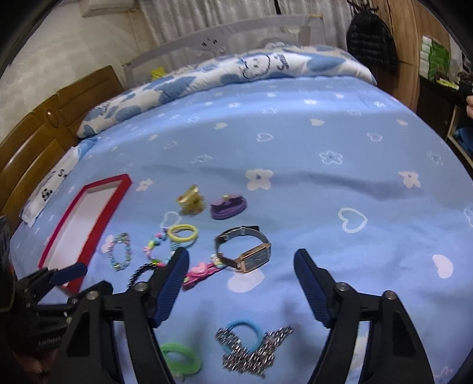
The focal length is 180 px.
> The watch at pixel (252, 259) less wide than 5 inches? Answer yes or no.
yes
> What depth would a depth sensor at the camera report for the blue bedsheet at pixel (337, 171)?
The blue bedsheet at pixel (337, 171) lies at roughly 9.9 inches from the camera.
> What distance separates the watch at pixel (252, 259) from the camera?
Along the camera's viewing axis, the watch at pixel (252, 259) is 6.9 inches out.
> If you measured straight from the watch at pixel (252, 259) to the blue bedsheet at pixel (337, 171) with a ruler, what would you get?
Straight-line distance, the watch at pixel (252, 259) to the blue bedsheet at pixel (337, 171): 7.5 inches.
